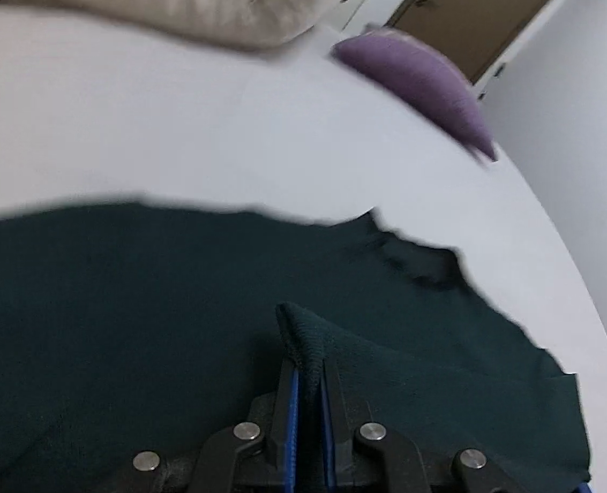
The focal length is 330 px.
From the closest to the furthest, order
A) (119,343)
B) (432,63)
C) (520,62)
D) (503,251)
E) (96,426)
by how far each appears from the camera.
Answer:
(96,426)
(119,343)
(503,251)
(432,63)
(520,62)

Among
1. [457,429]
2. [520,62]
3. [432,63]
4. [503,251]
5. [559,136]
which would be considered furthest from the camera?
[520,62]

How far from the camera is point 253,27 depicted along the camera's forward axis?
1.119ft

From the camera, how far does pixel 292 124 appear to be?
31.6 cm

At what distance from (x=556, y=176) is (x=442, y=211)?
1.740m

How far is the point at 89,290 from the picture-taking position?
119 millimetres

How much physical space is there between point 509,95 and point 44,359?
2823mm

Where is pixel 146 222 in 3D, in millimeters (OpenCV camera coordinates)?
(-79, -13, 153)

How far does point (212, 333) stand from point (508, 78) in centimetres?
290.4

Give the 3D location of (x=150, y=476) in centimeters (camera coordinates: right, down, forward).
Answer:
(-3.4, 5.0, 5.4)

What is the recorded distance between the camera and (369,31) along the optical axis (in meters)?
0.669

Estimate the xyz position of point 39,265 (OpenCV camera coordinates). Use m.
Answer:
(-0.118, 0.005, 0.113)

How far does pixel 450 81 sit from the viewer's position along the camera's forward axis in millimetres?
599

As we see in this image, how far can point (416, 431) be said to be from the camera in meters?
0.157

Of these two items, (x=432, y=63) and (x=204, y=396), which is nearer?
(x=204, y=396)

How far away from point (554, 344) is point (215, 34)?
1.953 feet

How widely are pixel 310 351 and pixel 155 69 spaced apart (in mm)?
315

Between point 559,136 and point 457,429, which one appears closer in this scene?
point 457,429

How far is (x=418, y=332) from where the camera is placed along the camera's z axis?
0.686 feet

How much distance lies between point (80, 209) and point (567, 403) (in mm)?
448

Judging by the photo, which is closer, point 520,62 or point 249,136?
point 249,136

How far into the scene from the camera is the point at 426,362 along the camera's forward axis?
0.195 meters

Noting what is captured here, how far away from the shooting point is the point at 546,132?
5.222 feet
